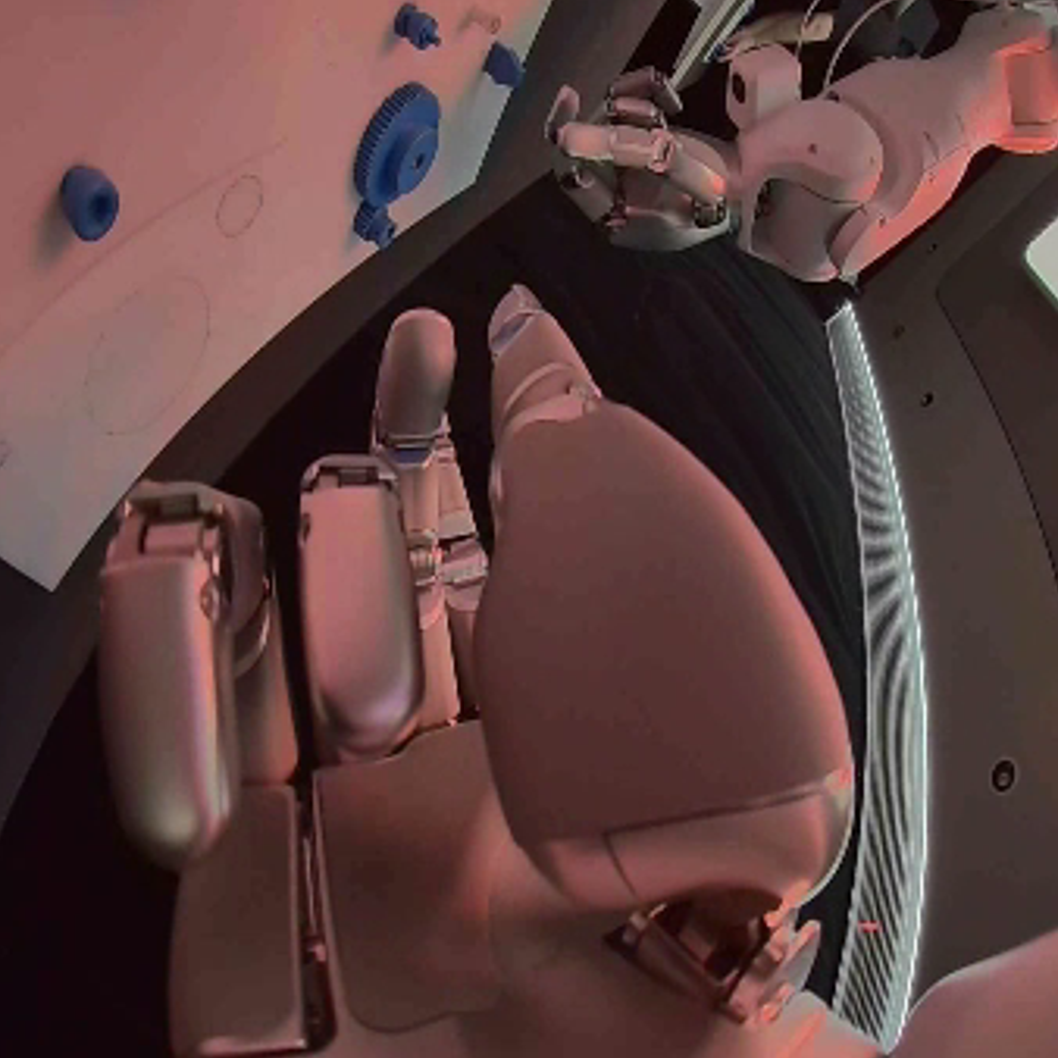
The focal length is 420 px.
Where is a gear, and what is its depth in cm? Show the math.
Location: (399, 136)
Edge pixels: (370, 204), (427, 89)
Span in pixels = sqrt((427 - 370)**2 + (204 - 89)**2) = 128 px
Actual span ~ 5.9 cm
Distance from the camera = focal length * actual span / span in pixels = 420 * 5.9 / 128 = 19.4 cm
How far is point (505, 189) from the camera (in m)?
0.476
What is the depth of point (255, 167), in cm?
13.0
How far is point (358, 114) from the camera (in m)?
0.165
